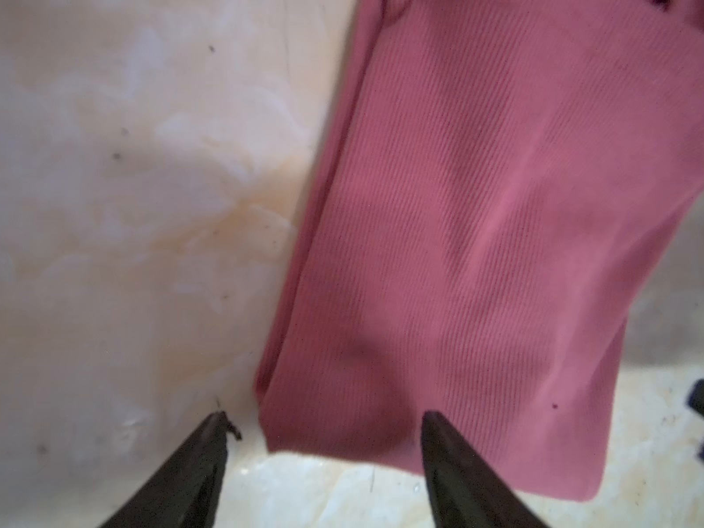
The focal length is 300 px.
Q: If you want to line up with the hem located at (353, 439), is it a left or a right move?
A: Hmm, right.
Q: How far forward of the tool tip is the hem located at (353, 439), along the tool axis?
A: 0.6 centimetres ahead.
Q: State the up/down offset of the hem located at (353, 439) from the gripper's pointing line in the tool frame.
A: 1.2 centimetres down.
